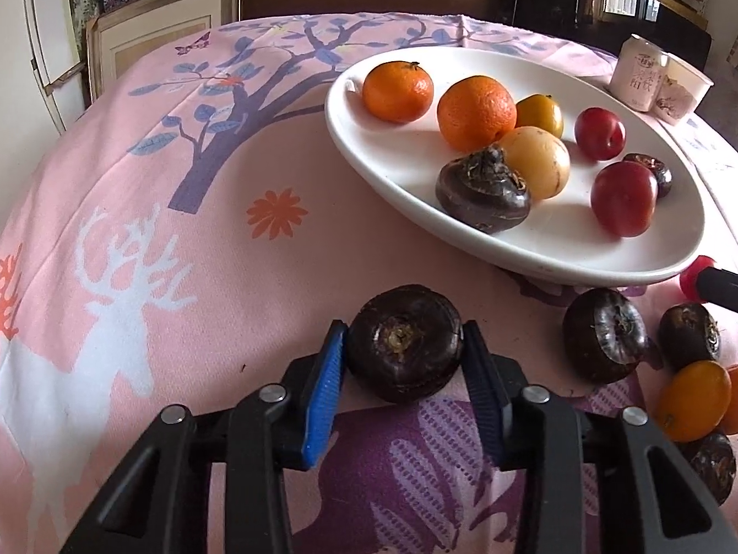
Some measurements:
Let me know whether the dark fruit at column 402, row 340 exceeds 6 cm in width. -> No
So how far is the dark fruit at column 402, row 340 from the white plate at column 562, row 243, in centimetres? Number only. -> 9.9
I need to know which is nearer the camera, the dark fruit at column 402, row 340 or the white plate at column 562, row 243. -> dark fruit
